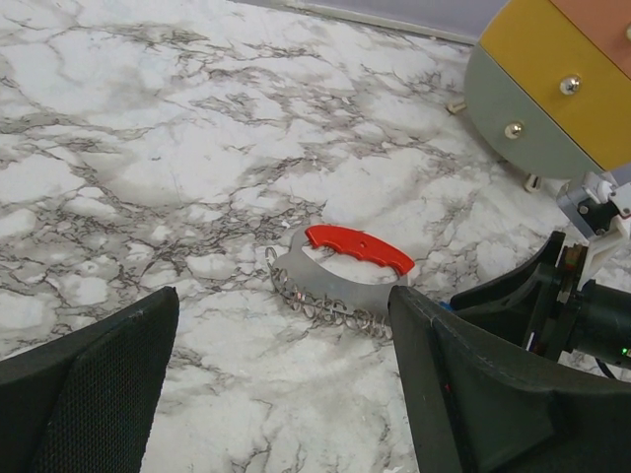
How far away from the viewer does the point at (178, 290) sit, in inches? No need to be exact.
13 in from the camera.
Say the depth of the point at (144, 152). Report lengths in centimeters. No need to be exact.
Close to 37 cm.
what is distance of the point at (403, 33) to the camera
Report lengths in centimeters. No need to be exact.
Close to 66 cm.
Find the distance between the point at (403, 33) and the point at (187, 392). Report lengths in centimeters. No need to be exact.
60 cm
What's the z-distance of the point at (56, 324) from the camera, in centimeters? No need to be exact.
Maybe 28 cm.
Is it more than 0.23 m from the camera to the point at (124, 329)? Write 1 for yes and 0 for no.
0
